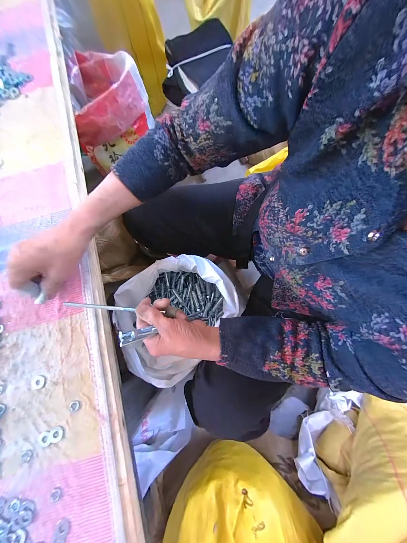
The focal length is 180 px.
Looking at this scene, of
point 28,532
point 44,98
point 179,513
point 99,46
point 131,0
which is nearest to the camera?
point 28,532

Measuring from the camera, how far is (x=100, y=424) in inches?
10.30

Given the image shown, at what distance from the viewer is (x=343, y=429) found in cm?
42.7

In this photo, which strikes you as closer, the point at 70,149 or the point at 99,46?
the point at 70,149

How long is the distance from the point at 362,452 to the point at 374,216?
45.7 centimetres

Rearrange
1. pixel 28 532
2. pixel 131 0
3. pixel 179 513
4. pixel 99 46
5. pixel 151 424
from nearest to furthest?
1. pixel 28 532
2. pixel 179 513
3. pixel 151 424
4. pixel 131 0
5. pixel 99 46

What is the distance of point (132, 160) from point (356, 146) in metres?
0.257

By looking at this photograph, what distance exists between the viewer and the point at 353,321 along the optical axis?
0.702 ft

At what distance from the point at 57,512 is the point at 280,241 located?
48.8cm

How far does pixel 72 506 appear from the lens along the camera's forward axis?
24.4 centimetres

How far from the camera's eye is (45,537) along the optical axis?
0.794 ft

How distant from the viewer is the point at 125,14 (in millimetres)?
631

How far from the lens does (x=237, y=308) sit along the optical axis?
40.7 centimetres

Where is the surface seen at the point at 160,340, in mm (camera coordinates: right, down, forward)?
(-64, 101, 268)

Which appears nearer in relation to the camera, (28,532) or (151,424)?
(28,532)

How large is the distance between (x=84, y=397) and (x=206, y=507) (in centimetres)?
29.2

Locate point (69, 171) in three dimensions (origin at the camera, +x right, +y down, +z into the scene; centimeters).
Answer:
(-25.8, -19.3, 35.0)

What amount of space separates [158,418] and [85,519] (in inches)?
10.78

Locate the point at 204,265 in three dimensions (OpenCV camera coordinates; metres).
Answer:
(0.003, -0.013, 0.420)

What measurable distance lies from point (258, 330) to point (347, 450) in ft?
1.217

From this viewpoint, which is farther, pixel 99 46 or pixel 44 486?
pixel 99 46

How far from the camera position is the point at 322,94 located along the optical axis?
13.7cm

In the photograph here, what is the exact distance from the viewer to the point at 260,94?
0.170 metres
